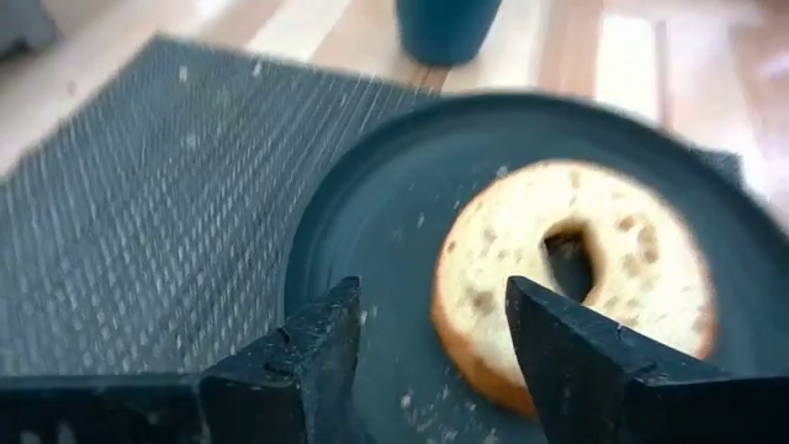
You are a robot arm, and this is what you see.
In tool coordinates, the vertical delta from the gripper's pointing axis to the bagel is 1.1 cm up.
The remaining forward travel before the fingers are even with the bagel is 6.2 cm.
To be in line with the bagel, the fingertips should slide 5.7 cm to the right.
